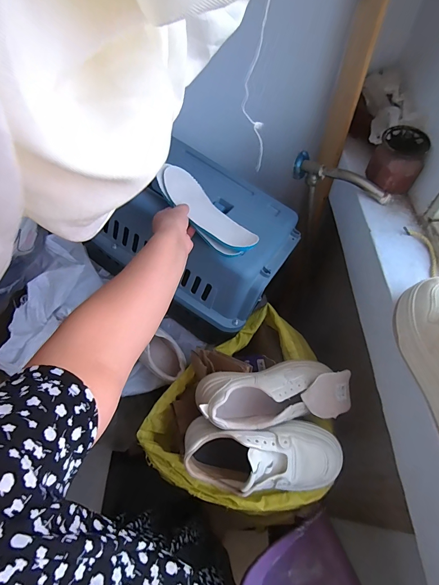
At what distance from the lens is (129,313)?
36.1cm

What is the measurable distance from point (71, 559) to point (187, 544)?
396 mm

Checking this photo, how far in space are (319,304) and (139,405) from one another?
0.624 meters

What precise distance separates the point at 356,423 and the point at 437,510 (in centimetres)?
39.1

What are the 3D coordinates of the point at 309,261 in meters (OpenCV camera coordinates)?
(0.295, -0.100, 1.027)

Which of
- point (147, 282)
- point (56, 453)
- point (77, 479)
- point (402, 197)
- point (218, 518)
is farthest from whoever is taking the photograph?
point (77, 479)

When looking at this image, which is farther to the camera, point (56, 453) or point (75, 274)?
point (75, 274)

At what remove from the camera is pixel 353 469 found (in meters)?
0.756

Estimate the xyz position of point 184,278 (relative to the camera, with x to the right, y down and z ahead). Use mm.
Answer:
(-71, -28, 635)

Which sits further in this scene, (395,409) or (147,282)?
(395,409)

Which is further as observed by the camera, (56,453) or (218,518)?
(218,518)

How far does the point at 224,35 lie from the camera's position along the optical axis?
20.8cm

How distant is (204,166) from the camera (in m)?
0.701

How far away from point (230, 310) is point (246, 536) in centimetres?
86.9

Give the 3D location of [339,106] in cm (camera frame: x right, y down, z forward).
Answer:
(24.9, -38.6, 65.2)

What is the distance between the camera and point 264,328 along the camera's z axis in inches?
28.24

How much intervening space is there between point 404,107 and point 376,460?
71.7 cm

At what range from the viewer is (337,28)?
629mm

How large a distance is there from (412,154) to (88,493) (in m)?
1.399

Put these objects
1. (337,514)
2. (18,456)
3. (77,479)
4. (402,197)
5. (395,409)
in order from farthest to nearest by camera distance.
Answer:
(77,479) > (337,514) > (402,197) > (395,409) > (18,456)

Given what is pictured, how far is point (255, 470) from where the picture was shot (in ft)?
1.429

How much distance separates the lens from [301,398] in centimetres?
51.2

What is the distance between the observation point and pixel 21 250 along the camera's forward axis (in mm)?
635
